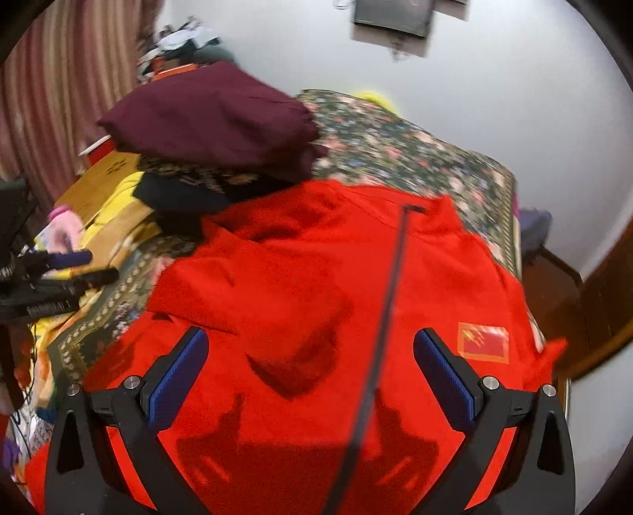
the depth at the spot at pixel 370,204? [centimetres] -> Estimated at 32.3 cm.
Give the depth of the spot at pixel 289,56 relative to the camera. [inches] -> Roughly 41.0 in from the viewpoint.
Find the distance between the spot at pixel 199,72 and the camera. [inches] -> Depth: 10.7 in.
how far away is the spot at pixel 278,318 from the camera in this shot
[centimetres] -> It's roughly 22.8 cm from the lens.
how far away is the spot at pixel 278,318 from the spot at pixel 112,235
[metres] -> Just about 0.357 m.
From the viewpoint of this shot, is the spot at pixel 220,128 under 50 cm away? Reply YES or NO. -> YES
